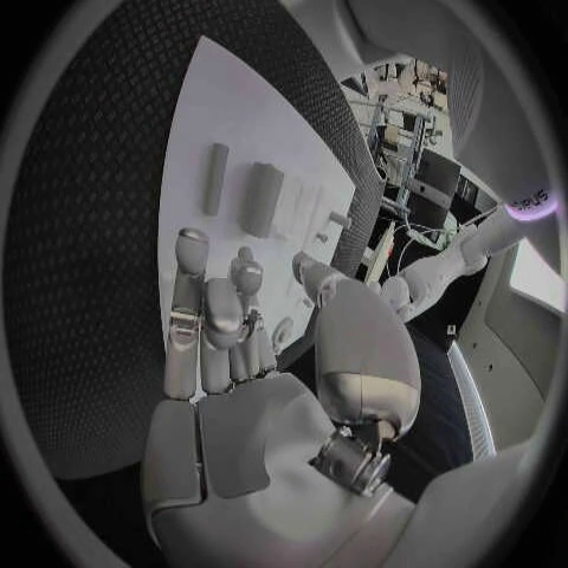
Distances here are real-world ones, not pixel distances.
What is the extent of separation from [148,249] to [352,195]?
406mm

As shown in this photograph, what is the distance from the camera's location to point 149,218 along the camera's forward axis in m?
0.105

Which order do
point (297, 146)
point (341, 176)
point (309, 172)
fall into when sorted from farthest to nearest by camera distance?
1. point (341, 176)
2. point (309, 172)
3. point (297, 146)

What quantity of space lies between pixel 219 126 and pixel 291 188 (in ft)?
0.384

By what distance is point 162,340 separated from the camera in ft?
0.517

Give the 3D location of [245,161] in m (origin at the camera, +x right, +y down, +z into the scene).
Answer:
(-0.035, -0.100, 0.143)

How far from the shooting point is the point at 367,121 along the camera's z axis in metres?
1.285

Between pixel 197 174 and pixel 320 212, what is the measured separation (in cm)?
21.5

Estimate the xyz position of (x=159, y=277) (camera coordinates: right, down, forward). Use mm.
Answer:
(-115, -4, 126)

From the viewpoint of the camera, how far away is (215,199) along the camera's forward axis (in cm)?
12.7

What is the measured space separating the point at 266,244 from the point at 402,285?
0.383m

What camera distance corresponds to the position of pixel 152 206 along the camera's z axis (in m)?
0.103

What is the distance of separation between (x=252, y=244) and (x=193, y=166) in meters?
0.103

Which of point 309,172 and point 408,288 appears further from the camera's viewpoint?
point 408,288

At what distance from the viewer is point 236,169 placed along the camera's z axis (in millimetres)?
140

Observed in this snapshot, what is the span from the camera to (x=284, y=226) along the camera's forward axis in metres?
0.224

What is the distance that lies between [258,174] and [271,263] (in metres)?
0.107

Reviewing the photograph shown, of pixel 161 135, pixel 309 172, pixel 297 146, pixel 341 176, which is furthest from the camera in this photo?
pixel 341 176

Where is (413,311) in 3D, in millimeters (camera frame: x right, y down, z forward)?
(363, 62, 342)

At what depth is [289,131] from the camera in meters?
0.161

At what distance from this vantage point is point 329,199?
10.99 inches

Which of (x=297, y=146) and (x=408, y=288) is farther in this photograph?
(x=408, y=288)

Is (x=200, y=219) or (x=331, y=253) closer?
(x=200, y=219)
